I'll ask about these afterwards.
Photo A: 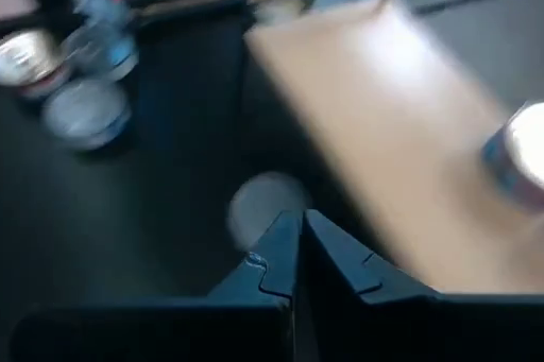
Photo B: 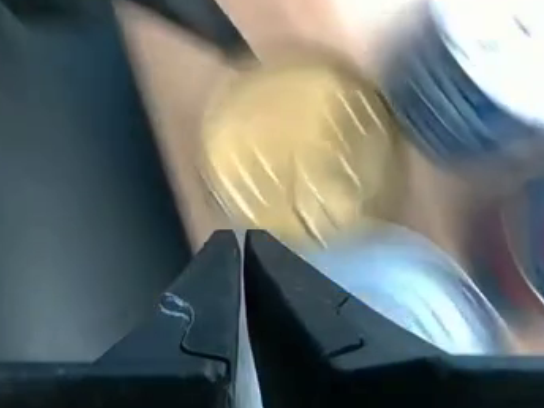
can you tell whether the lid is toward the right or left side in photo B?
right
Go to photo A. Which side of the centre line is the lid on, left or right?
left
